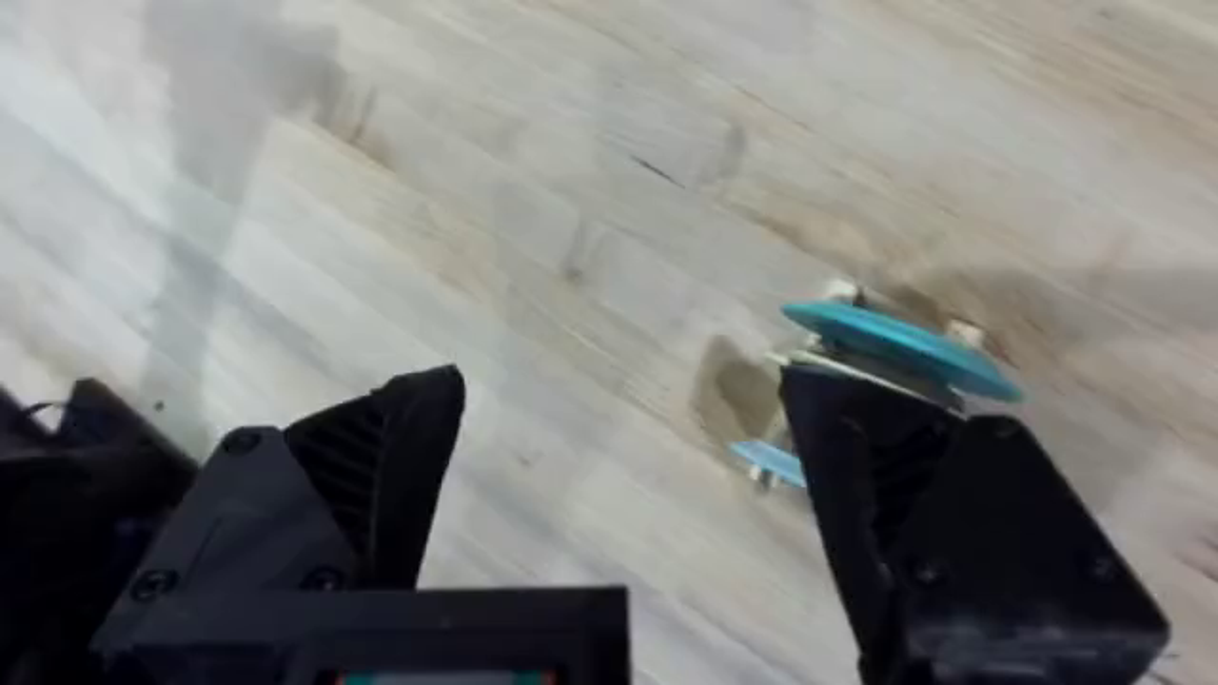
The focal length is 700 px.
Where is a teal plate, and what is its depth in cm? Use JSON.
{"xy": [872, 333], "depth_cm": 28.4}
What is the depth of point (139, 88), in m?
0.572
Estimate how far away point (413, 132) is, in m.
0.489
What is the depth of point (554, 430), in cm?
46.3
